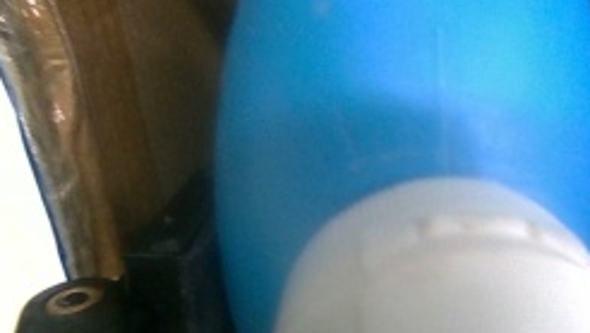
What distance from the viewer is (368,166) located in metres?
0.068

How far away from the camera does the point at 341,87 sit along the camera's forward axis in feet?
0.224

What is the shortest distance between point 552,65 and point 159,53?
60 mm

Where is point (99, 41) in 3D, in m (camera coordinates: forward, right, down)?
(0.069, -0.024, -0.015)

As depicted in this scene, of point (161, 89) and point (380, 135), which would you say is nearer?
point (380, 135)

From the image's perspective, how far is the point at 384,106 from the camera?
67 mm

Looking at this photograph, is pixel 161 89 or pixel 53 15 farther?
pixel 161 89

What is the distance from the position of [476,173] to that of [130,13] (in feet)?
0.202

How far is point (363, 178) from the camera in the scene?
2.69 inches

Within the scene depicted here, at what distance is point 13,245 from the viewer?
11.44 inches

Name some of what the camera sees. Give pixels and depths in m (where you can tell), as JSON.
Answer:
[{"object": "bottle", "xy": [423, 94], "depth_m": 0.066}, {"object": "white cap", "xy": [464, 331]}]

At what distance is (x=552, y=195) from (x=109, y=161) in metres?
0.059

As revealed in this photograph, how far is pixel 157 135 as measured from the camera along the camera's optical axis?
0.085m

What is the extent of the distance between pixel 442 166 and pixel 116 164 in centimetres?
4.3

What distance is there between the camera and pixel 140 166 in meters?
0.079

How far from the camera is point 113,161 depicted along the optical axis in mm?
71

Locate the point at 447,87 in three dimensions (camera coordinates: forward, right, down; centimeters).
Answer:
(6.6, 2.0, -1.0)
